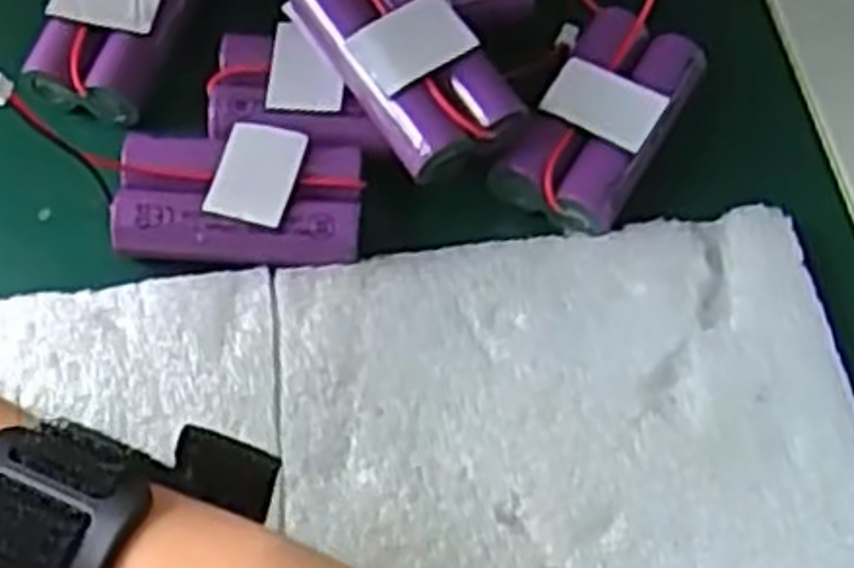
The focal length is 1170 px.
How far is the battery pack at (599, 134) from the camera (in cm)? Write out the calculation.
Edges: (679, 33), (562, 228)
Actual size ≈ 6.3 cm
Size in pixels = √((679 - 562)² + (228 - 33)²) = 227 px
Depth = focal length · actual size / size in pixels = 1170 · 6.3 / 227 = 32.5 cm
